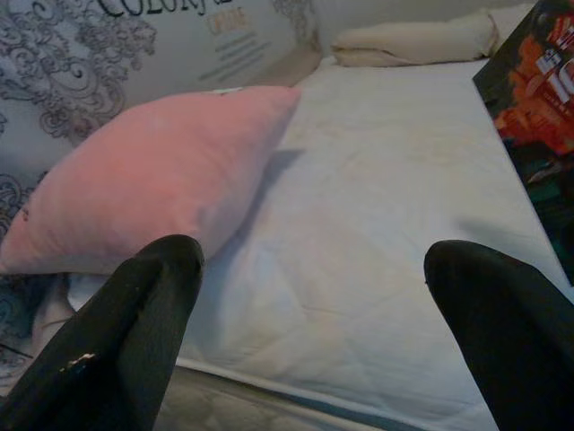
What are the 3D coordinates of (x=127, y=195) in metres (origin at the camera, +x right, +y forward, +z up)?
(-0.163, 0.364, 0.020)

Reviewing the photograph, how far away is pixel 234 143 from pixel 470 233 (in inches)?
11.94

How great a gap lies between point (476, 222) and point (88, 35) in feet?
1.975

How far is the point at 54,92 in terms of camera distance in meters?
0.494

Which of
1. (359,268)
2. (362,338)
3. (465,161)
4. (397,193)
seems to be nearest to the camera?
(362,338)

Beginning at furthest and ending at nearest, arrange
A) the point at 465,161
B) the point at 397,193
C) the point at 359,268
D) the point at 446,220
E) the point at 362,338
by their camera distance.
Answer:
the point at 465,161 → the point at 397,193 → the point at 446,220 → the point at 359,268 → the point at 362,338

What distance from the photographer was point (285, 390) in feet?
1.230

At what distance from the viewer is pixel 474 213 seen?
461 mm

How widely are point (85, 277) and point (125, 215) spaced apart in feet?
0.438

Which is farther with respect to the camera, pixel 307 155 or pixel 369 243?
pixel 307 155

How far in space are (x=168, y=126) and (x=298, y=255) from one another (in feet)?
0.737

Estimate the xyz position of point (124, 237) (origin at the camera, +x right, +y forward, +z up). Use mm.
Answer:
(-159, 347, -21)

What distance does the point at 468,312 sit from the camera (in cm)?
8.5

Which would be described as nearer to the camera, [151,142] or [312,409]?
[312,409]

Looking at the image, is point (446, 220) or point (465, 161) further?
point (465, 161)

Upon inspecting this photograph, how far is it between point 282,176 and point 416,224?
0.228m

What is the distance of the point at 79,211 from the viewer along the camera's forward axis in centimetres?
37.1

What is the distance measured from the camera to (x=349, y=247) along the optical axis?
0.429 metres

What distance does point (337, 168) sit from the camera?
594 mm

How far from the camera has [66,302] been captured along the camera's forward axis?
1.446ft

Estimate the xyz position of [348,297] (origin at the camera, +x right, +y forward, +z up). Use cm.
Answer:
(5.8, 37.9, -8.4)

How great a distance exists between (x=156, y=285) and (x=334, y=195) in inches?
18.18

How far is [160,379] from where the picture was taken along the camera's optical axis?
0.078 meters
